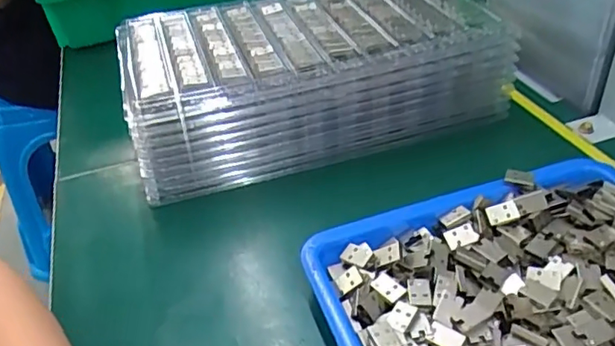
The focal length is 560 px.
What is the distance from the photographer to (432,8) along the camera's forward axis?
462 mm

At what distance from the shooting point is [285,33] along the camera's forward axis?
0.470 m

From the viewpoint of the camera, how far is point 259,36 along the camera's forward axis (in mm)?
453

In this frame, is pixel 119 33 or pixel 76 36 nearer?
pixel 119 33

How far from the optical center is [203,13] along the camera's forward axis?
0.500 meters

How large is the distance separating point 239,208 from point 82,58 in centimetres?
35.3

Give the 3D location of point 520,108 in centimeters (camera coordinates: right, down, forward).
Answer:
(16.8, -5.1, 44.9)

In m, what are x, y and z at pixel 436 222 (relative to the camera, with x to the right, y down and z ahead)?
(0.081, 0.031, 0.356)

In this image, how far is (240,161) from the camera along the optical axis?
42.1 centimetres

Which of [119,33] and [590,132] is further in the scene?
[119,33]

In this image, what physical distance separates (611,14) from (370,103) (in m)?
0.186

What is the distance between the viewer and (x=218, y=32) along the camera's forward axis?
0.484 metres

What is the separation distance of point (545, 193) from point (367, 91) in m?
0.142

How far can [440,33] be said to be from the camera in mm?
430

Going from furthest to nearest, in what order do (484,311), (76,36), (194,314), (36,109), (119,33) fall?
(36,109) → (76,36) → (119,33) → (194,314) → (484,311)

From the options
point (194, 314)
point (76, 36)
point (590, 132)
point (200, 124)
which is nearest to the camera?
point (194, 314)

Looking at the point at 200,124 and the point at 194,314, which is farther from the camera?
the point at 200,124

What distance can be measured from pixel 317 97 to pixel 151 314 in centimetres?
18.8

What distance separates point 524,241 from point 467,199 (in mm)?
42

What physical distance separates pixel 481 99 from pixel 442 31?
0.203ft

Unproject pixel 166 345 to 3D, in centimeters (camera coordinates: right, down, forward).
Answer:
(-8.3, 10.2, 33.1)

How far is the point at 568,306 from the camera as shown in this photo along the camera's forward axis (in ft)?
0.987

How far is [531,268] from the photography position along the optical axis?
324mm
